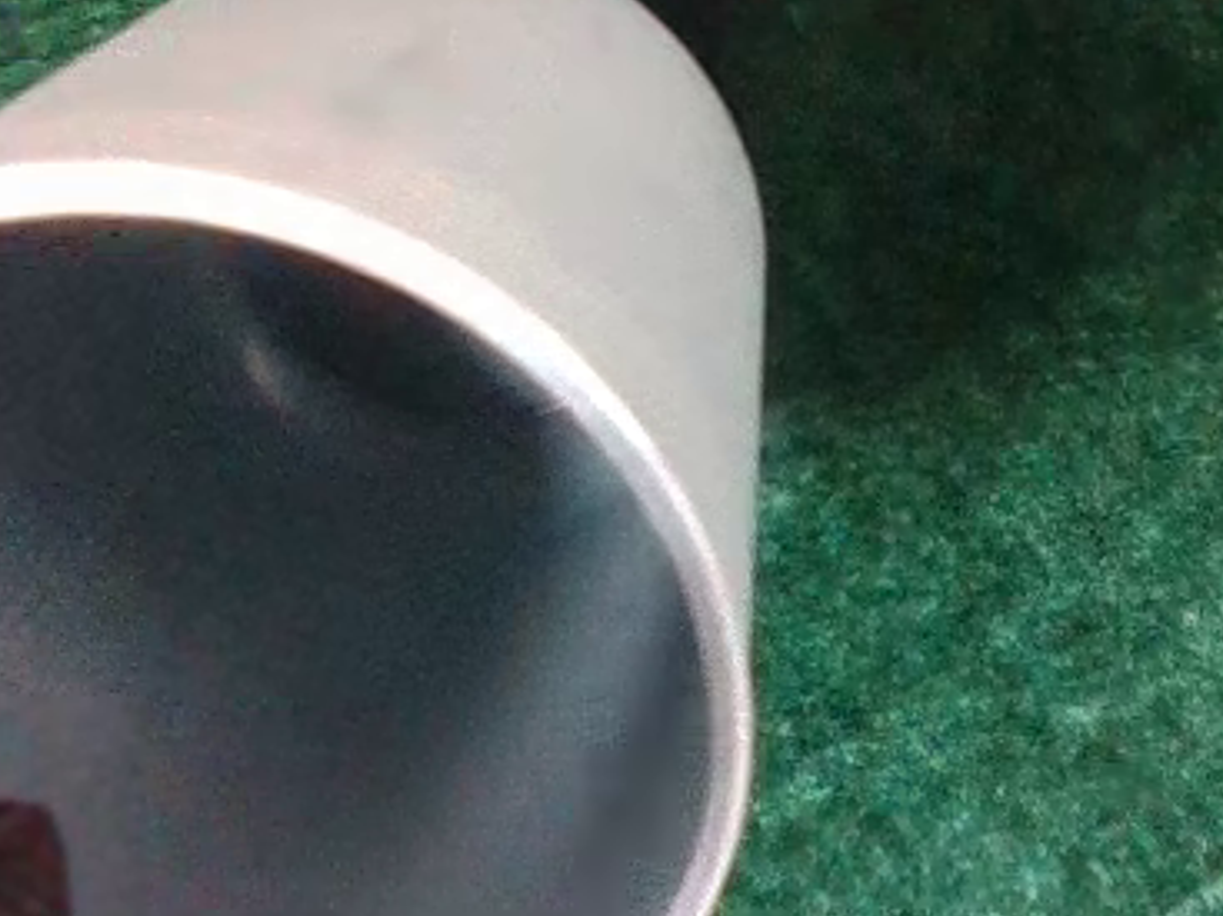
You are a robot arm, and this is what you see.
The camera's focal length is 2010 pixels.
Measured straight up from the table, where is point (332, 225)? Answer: 0.105 metres.
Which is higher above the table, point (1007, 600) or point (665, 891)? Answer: Point (665, 891).
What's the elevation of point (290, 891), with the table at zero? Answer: 0.080 metres.
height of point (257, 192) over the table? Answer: 0.105 metres.
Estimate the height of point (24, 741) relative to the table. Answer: 0.075 metres.
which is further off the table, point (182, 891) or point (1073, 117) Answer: Point (182, 891).
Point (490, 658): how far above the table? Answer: 0.047 metres.
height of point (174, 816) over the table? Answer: 0.074 metres.
